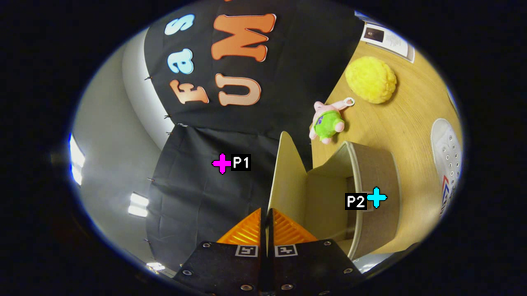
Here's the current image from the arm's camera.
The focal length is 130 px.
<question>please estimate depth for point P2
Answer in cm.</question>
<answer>14.9 cm</answer>
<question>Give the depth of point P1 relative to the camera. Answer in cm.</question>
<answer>96.5 cm</answer>
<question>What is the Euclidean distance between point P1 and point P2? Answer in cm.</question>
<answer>96.1 cm</answer>
